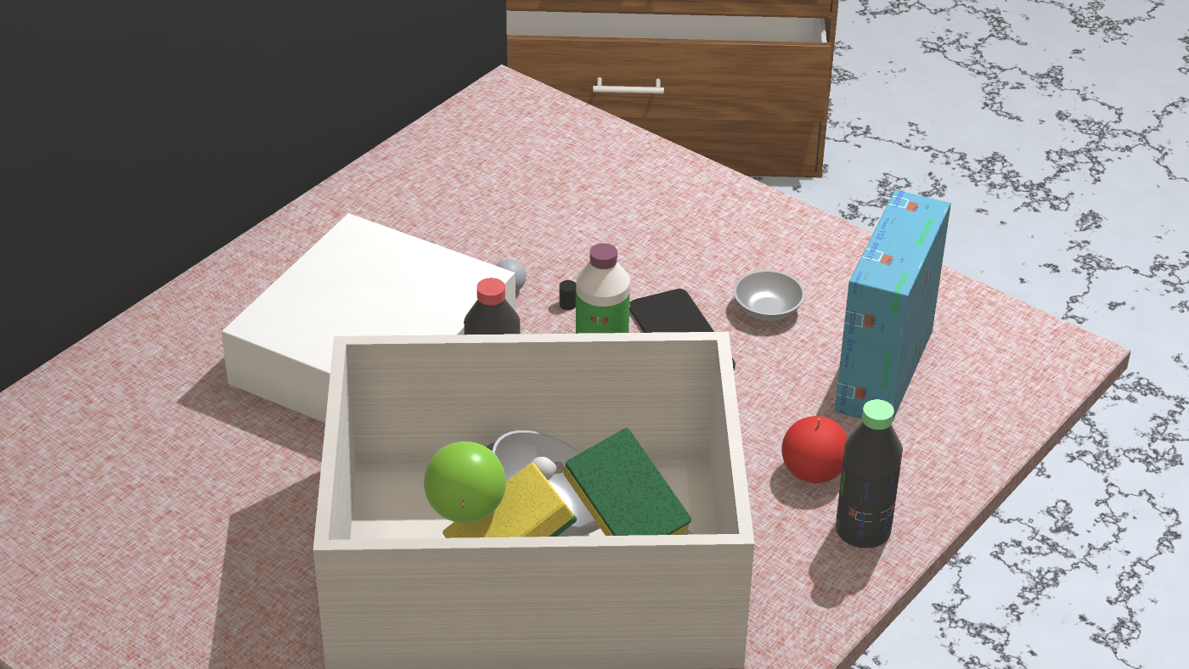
Does the bottle seen at (870,478) measure less than 0.1 ft from side to side? No
teleop here, will the bowl seen at (769,295) fit between the pads at 0.2 ft open? No
Which is the far one, the bottle seen at (870,478) or the bowl seen at (769,295)? Answer in a sentence. Of the two, the bottle seen at (870,478) and the bowl seen at (769,295), the farther is the bowl.
What's the camera depth reading for the sponge seen at (625,489)? No need to be exact. Answer in a sentence. The sponge seen at (625,489) has a depth from the camera of 7 ft.
